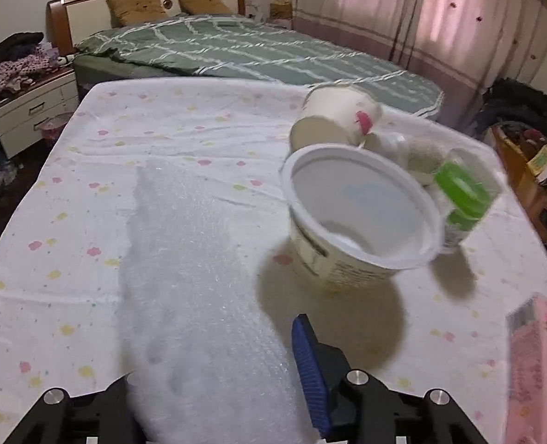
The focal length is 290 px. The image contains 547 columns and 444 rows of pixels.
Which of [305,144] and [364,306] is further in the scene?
[305,144]

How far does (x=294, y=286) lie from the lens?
0.529ft

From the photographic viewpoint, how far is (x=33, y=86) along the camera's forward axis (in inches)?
42.18

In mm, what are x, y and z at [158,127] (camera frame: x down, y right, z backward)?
(-97, -110, -256)

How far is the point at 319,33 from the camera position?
2679mm

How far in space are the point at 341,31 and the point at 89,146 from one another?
127.04 inches

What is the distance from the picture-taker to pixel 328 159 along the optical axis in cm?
17.3

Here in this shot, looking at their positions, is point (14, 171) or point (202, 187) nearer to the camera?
point (202, 187)

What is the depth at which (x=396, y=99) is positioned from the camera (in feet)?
3.66

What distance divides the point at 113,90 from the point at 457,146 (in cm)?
47.1

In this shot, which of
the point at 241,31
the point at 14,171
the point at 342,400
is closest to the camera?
the point at 342,400

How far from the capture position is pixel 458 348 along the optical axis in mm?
148

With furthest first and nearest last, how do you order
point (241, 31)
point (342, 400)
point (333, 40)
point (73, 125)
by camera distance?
point (333, 40) → point (241, 31) → point (73, 125) → point (342, 400)

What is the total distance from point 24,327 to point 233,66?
3.828 ft

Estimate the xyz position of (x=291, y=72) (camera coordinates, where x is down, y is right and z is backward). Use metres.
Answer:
(-0.636, 0.088, -1.089)

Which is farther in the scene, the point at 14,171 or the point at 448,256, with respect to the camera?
the point at 14,171

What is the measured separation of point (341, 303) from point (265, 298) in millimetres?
45

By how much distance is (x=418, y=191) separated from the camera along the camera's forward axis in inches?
6.43

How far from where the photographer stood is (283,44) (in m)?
1.62

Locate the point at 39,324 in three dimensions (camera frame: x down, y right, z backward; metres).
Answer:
(0.054, -0.129, -0.111)

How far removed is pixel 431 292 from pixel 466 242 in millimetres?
91

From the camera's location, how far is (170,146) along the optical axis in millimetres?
237

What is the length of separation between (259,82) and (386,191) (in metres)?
0.22
